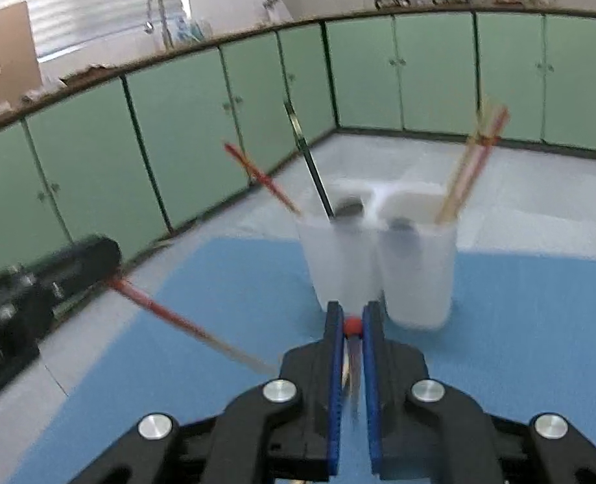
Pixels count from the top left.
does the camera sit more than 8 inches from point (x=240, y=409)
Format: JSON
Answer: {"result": false}
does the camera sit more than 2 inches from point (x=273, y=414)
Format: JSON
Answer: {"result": true}
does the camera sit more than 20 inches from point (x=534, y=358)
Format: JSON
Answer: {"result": false}
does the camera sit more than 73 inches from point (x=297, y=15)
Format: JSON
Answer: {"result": true}
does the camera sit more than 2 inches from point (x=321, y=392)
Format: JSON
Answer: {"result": true}
